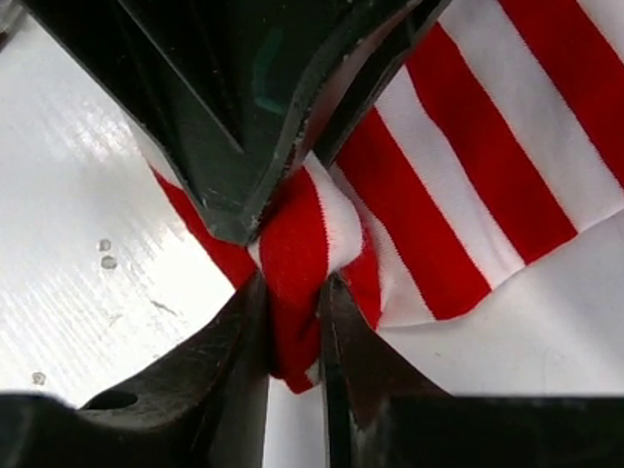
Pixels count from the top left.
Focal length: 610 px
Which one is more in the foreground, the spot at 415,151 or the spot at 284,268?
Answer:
spot at 284,268
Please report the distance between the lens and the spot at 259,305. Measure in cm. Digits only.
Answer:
12.3
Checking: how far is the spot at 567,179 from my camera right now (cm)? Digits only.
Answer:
15.2
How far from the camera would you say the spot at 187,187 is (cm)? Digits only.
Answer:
13.6
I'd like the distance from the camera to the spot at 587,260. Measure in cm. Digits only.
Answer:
15.8
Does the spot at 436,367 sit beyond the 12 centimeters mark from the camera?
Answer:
yep
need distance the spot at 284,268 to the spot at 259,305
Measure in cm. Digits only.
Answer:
1.2
